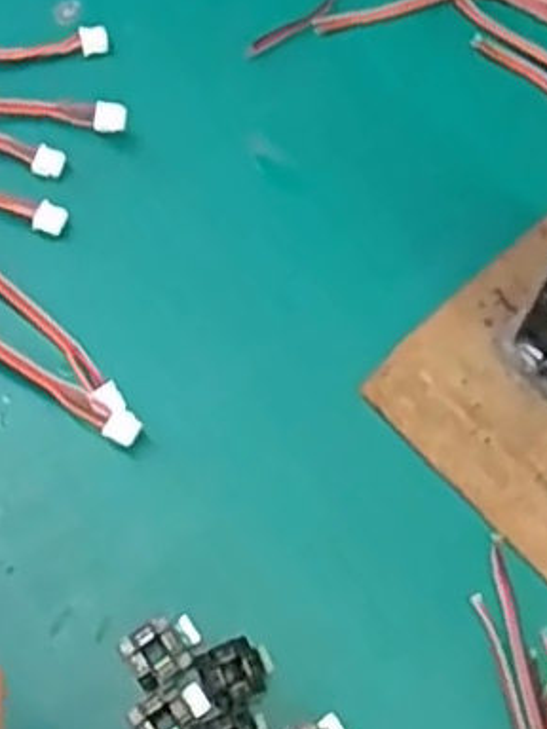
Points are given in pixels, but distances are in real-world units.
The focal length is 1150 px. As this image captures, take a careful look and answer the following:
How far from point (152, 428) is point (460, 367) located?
8.4 cm

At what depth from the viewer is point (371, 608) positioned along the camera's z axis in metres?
0.29

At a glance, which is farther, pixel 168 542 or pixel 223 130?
pixel 223 130

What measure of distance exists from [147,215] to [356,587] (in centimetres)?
12.0

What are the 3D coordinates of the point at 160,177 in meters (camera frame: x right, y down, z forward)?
(-0.033, -0.055, 0.334)

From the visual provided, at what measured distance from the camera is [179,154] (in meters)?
0.34

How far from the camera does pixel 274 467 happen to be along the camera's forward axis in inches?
11.94

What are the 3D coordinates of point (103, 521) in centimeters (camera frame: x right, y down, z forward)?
(-4.4, 4.0, 29.7)

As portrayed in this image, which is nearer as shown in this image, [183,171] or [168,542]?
[168,542]

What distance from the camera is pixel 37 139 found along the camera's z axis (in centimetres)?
33.1

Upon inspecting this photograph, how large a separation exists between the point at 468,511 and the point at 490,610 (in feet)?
0.08

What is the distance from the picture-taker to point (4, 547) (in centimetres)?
29.2

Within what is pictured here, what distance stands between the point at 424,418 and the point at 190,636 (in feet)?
0.27

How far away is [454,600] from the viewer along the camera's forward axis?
28.9cm

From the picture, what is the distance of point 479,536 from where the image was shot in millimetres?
295

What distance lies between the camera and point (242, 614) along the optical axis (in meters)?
0.29

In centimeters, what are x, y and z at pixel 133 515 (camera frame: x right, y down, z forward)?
(-3.6, 3.9, 29.8)

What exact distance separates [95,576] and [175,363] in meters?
0.06

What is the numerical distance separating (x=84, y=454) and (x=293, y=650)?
0.07 m

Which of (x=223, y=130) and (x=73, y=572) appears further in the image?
(x=223, y=130)

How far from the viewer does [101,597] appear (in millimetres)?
289
